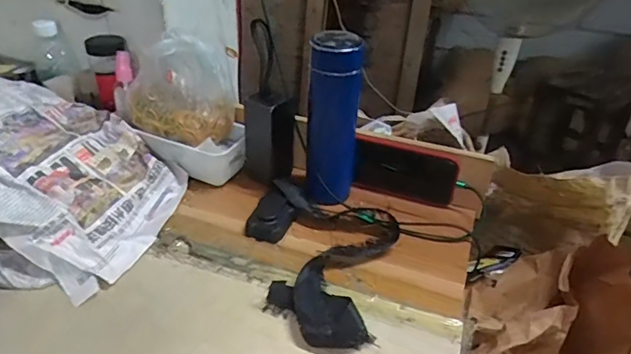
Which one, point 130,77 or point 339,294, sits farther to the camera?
point 130,77

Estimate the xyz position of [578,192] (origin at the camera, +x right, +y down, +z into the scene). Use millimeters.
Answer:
(337, 20, 603)

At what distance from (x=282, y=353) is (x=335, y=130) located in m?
0.28

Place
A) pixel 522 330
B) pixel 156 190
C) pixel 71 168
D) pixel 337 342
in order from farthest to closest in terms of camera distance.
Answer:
pixel 156 190
pixel 71 168
pixel 522 330
pixel 337 342

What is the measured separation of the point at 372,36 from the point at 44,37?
4.050 ft

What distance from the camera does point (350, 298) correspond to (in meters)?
0.51

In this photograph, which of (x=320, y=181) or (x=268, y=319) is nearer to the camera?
(x=268, y=319)

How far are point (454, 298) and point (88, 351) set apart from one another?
15.16 inches

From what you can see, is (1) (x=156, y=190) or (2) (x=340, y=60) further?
(1) (x=156, y=190)

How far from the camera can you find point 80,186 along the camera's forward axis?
22.33 inches

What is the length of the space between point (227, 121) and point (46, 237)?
0.880 ft

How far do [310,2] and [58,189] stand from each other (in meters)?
1.50

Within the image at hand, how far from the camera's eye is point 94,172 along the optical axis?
58.9 centimetres

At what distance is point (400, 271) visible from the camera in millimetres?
560

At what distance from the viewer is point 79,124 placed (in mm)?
631

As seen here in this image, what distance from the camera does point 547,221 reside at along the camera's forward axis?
27.03 inches

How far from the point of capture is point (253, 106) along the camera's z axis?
61.6 cm

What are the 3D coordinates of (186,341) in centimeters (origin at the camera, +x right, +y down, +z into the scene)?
(-13.2, 16.8, 48.1)

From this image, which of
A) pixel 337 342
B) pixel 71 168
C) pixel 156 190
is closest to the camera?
pixel 337 342

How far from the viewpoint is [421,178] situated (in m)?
0.69

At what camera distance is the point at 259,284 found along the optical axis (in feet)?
1.77

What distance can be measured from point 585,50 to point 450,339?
4.454ft

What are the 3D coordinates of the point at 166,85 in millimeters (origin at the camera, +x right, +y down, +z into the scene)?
(-205, -126, 648)
